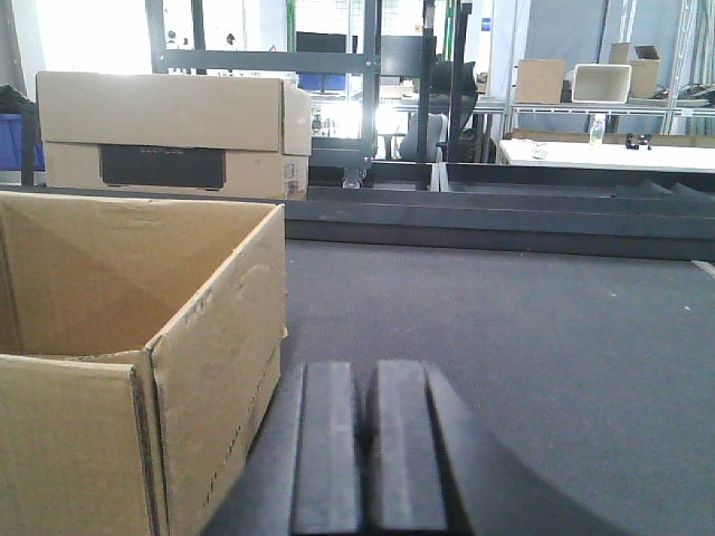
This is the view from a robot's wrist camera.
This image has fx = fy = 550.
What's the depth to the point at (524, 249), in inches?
Roughly 40.0 inches from the viewpoint.
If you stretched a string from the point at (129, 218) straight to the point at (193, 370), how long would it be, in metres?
Roughly 0.318 metres in a straight line.
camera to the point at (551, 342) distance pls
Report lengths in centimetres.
Roughly 70.6 centimetres.
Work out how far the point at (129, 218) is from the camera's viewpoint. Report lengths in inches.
I'd estimate 22.9 inches.
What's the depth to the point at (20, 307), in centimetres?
Roughly 61.6 centimetres.
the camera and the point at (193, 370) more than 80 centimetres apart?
No
